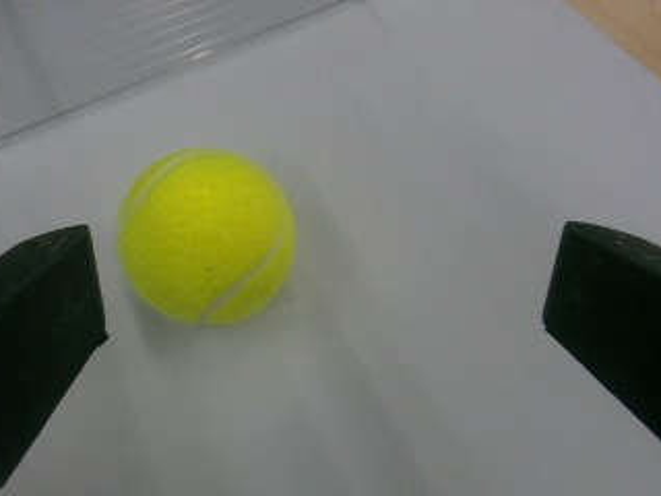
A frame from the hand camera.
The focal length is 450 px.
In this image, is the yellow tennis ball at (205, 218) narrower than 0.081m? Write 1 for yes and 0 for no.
1
